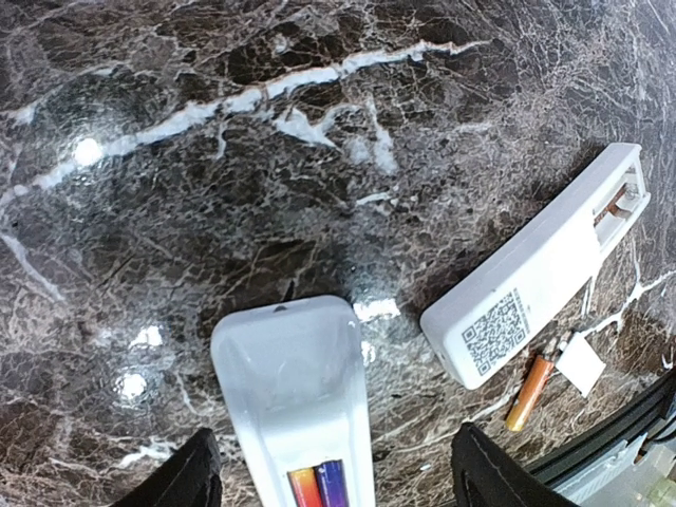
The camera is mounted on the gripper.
Q1. The white casing located at (491,314), the purple battery located at (330,472): which is nearer to the fingertips? Tell me briefly.
A1. The purple battery is the closer one.

Q2. How should I move, left or right, to get my gripper in line with the orange battery located at (543,367)? Tell me briefly.
A2. Right.

Q3. fingertips to the orange battery located at (543,367), forward component along the gripper's pointing direction only (centimeters)? Tell me briefly.
A3. Looks like 5.9 cm.

